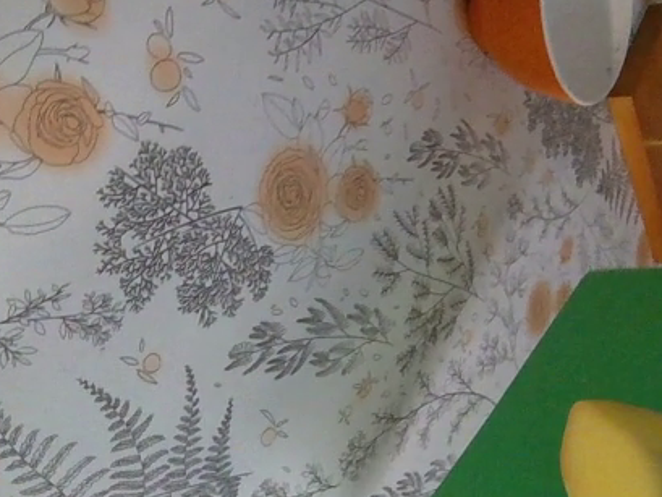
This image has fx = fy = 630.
Is point (26, 293) nearer the camera than the orange-brown wooden board seen at (654, 127), or is it the reverse?
A: point (26, 293) B: the orange-brown wooden board seen at (654, 127)
A
What's the length of the vector from point (94, 49) to the orange-brown wooden board seen at (654, 127)?
A: 10.6 cm B: 50.2 cm C: 23.1 cm D: 4.9 cm
B
Determine the distance from point (25, 102) to point (44, 475).
A: 6.9 cm B: 4.0 cm C: 11.8 cm
C
Find the depth of point (407, 402).
A: 35.1 cm B: 21.0 cm
A
Depth to point (233, 130), please.
A: 23.8 cm B: 11.7 cm
A
Estimate the camera's range to point (94, 49).
A: 9.8 cm B: 19.1 cm
B
Estimate how far from the lens point (25, 102) is.
A: 36.2 cm B: 74.0 cm C: 17.7 cm
C
Which is further off, point (44, 475) or point (586, 12)?
A: point (44, 475) B: point (586, 12)
B
